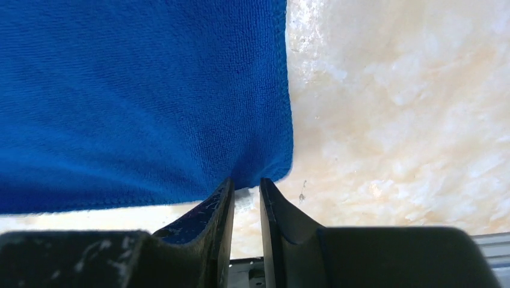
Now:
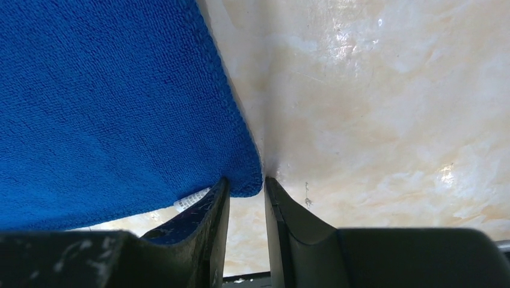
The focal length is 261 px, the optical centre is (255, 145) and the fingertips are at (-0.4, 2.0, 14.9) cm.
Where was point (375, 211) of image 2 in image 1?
[350, 209]
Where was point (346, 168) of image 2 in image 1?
[339, 172]
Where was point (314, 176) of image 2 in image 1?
[313, 175]
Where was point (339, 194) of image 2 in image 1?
[327, 193]
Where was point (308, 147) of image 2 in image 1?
[316, 152]
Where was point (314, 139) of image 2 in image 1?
[322, 145]
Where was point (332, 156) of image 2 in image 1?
[332, 161]
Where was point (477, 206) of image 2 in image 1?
[422, 211]
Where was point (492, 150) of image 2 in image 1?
[442, 170]
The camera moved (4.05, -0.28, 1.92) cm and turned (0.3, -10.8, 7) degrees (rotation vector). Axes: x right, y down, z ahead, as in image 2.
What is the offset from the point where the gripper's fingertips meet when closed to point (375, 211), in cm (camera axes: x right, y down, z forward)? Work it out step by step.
In image 1: (350, 209)
Lens distortion: small
With the camera's turn undone = (350, 209) rotated by (-0.3, 10.8, -7) degrees = (419, 200)
Disparity in x = 419 - 375 = 44 px
Pixels from centre = 419 - 255 = 164 px
Depth = (focal length × move right - pixels from centre × move ahead) / disparity = (261 × 4.05 - 164 × 1.92) / 44 = (1057.05 - 314.88) / 44 = 742.17 / 44 = 16.9 cm
Right of the camera = (x - centre x) × depth / focal length = (375 - 255) × 16.9 / 261 = 7.8 cm
Down from the camera = (y - centre y) × depth / focal length = (211 - 145) × 16.9 / 261 = 4.3 cm
From the fingertips = (right, down, depth) - fingertips = (7.8, 4.3, 16.9) - (-0.4, 2.0, 14.9) = (8.2, 2.3, 2.0) cm
Between the fingers? no
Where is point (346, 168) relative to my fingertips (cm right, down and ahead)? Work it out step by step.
In image 1: (339, 172)
Lens distortion: small
With the camera's turn undone = (339, 172) rotated by (-0.3, 10.8, -7) degrees = (401, 161)
Disparity in x = 401 - 346 = 55 px
Pixels from centre = 401 - 255 = 146 px
Depth = (focal length × move right - pixels from centre × move ahead) / disparity = (261 × 4.05 - 146 × 1.92) / 55 = (1057.05 - 280.32) / 55 = 776.73 / 55 = 14.1 cm
Right of the camera = (x - centre x) × depth / focal length = (346 - 255) × 14.1 / 261 = 4.9 cm
Down from the camera = (y - centre y) × depth / focal length = (168 - 145) × 14.1 / 261 = 1.2 cm
From the fingertips = (right, down, depth) - fingertips = (4.9, 1.2, 14.1) - (-0.4, 2.0, 14.9) = (5.3, -0.8, -0.8) cm
Between the fingers? no
